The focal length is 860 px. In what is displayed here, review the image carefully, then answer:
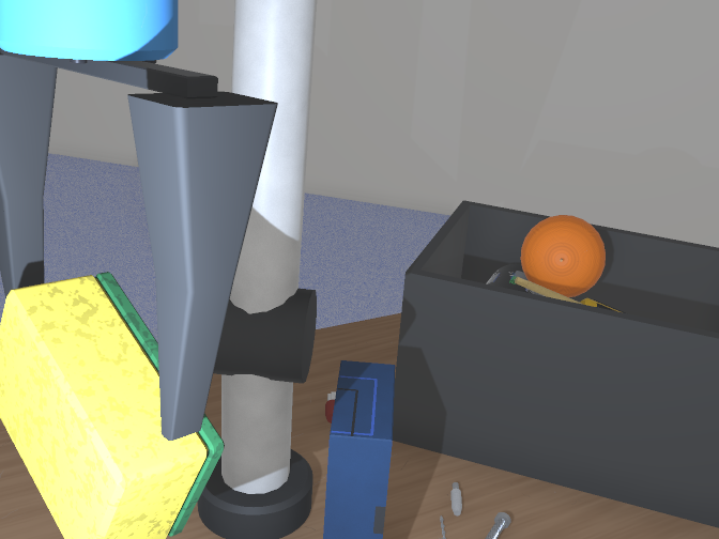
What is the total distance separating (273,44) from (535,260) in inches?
13.84

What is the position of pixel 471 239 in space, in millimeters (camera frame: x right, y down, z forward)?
(116, -32, 895)

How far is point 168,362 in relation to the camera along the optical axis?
0.857ft

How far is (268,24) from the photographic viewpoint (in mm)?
545

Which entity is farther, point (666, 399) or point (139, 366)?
point (666, 399)

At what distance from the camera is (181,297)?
0.25 metres

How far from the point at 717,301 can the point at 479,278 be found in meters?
0.23

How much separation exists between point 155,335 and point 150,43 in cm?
206.6

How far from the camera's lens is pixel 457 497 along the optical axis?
71.0 centimetres

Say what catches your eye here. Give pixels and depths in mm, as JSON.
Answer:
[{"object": "sponge", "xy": [94, 412], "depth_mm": 284}, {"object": "box", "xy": [360, 451], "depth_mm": 538}, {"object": "plug", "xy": [456, 499], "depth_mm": 707}]

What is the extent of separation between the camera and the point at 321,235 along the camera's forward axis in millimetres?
2947

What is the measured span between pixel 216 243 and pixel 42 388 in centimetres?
10.1

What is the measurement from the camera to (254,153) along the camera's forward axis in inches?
9.44

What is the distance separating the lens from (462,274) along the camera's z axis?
91.4 centimetres

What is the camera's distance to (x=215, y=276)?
0.25 m

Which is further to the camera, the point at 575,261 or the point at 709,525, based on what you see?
the point at 575,261

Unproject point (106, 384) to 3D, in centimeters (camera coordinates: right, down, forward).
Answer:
(-8.5, 3.9, 29.3)
